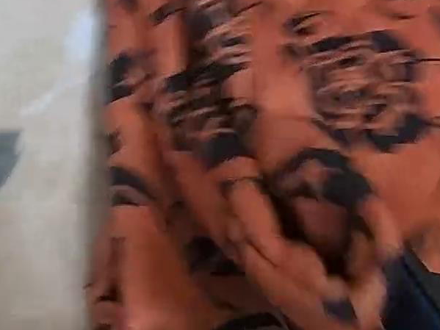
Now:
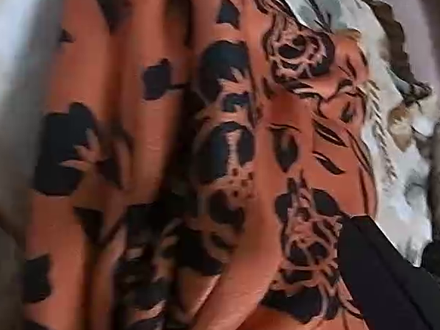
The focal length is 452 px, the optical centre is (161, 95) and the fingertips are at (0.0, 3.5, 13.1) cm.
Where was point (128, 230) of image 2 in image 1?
[170, 94]
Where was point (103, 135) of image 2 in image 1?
[139, 61]
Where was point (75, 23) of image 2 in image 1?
[113, 20]
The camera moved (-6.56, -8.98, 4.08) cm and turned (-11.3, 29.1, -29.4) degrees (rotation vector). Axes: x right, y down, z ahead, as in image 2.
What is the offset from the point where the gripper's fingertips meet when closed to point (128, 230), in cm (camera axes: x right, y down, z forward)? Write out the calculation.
Same point in image 1: (170, 94)
Lens distortion: small
With the camera's turn undone = (170, 94) rotated by (11.3, -29.1, 29.4) degrees = (-46, -60)
Parallax in y = -60 - 230 = -290 px
Pixels from centre = -60 - 95 = -155 px
Depth = (focal length · move down - pixels from centre · move ahead) / parallax = (452 · (-8.98) - (-155) · 4.08) / (-290) = (-4058.96 - (-632.4)) / (-290) = -3426.56 / (-290) = 11.8 cm
Right of the camera = (x - centre x) · depth / focal length = (128 - 161) · 11.8 / 452 = -0.9 cm
Down from the camera = (y - centre y) · depth / focal length = (230 - 95) · 11.8 / 452 = 3.5 cm
Offset = (right, down, depth) - fingertips = (-0.9, 3.5, 11.8) - (0.0, 3.5, 13.1) = (-0.9, 0.0, -1.3) cm
Between the fingers? yes
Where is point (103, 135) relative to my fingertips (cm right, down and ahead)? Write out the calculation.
Same point in image 1: (139, 61)
Lens distortion: small
With the camera's turn undone = (139, 61) rotated by (11.3, -29.1, 29.4) degrees = (-63, -117)
Parallax in y = -117 - 135 = -252 px
Pixels from centre = -117 - 95 = -212 px
Depth = (focal length · move down - pixels from centre · move ahead) / parallax = (452 · (-8.98) - (-212) · 4.08) / (-252) = (-4058.96 - (-864.96)) / (-252) = -3194 / (-252) = 12.7 cm
Right of the camera = (x - centre x) · depth / focal length = (103 - 161) · 12.7 / 452 = -1.6 cm
Down from the camera = (y - centre y) · depth / focal length = (135 - 95) · 12.7 / 452 = 1.1 cm
Offset = (right, down, depth) - fingertips = (-1.6, 1.1, 12.7) - (0.0, 3.5, 13.1) = (-1.6, -2.4, -0.4) cm
Between the fingers? no
